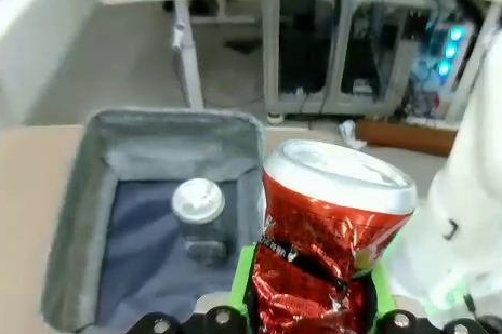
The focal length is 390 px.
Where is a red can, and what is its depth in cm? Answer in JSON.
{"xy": [331, 206], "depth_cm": 11.6}
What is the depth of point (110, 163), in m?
0.49
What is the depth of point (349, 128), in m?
1.77
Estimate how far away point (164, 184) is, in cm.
50.8
